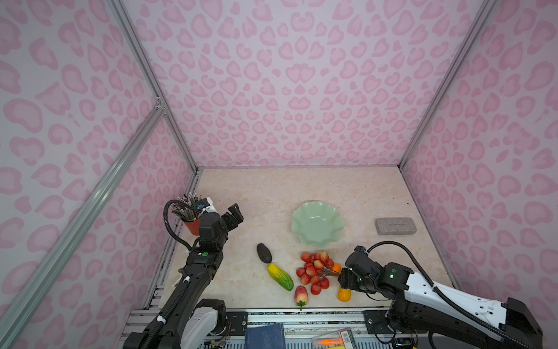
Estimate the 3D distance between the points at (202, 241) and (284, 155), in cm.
71.9
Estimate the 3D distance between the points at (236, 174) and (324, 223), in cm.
56.3
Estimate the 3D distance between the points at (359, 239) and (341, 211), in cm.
15.7
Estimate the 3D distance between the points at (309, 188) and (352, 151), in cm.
32.4
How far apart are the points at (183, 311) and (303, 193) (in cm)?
75.8
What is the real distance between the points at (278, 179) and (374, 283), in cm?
70.9
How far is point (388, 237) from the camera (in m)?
0.956
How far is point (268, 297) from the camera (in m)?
0.805
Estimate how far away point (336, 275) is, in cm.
81.3
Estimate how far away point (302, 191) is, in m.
1.125
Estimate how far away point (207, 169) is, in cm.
124.0
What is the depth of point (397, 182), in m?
1.183
